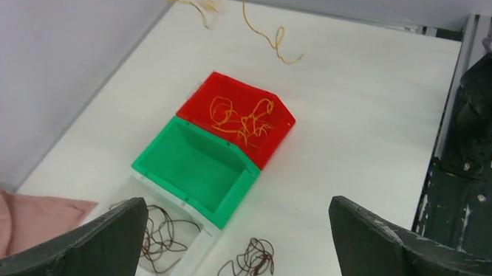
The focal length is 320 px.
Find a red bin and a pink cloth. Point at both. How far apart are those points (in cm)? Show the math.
Red bin: pixel (237, 111), depth ≈ 63.8 cm
Pink cloth: pixel (13, 222), depth ≈ 58.7 cm
Gap across the image ≈ 46.7 cm
Depth gap = 63.8 - 58.7 = 5.1 cm
Straight-line distance = sqrt(gap across the image^2 + depth gap^2) = sqrt(46.7^2 + 5.1^2) = 47.0 cm
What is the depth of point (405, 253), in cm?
8.1
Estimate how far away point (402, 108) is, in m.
0.601
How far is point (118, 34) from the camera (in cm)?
78.5
